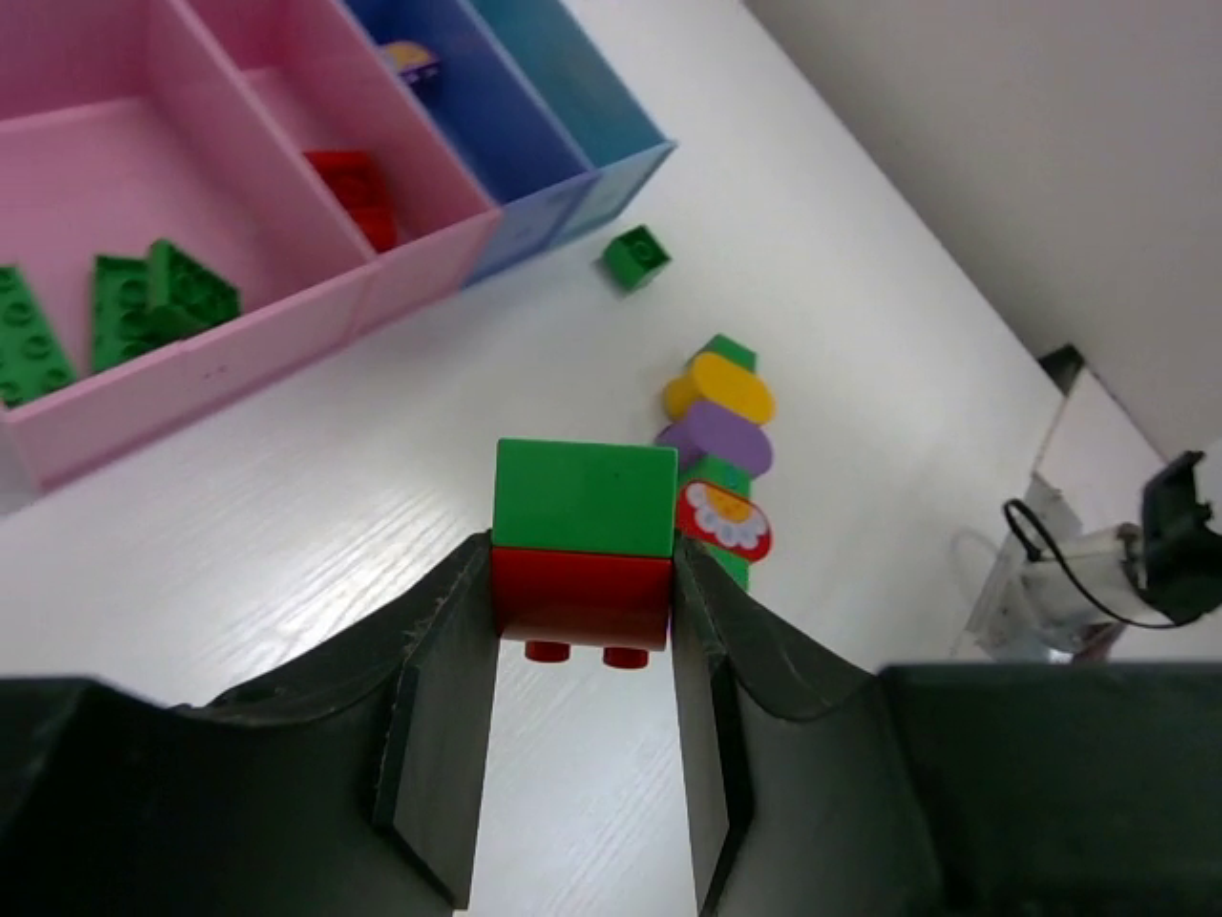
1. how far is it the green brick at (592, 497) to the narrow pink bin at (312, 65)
approximately 38.5 cm
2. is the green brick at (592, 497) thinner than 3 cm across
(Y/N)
Y
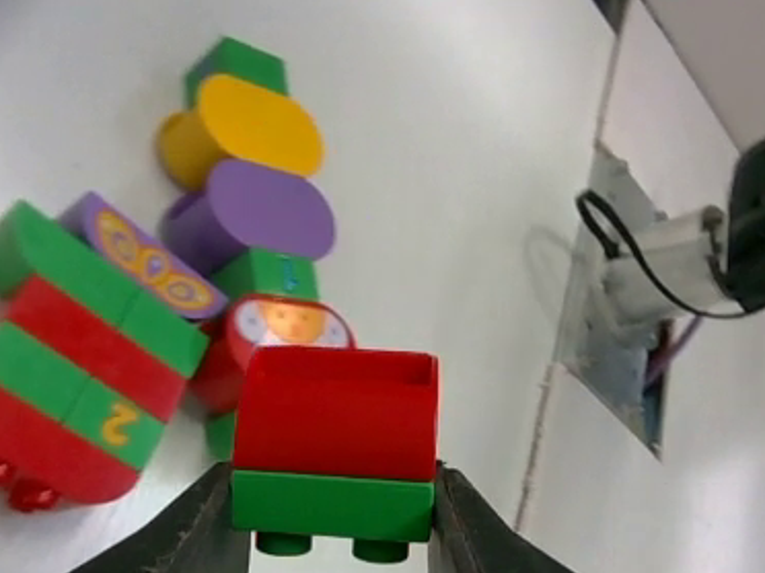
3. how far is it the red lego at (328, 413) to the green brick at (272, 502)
approximately 1.6 cm
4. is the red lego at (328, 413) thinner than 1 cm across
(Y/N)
N
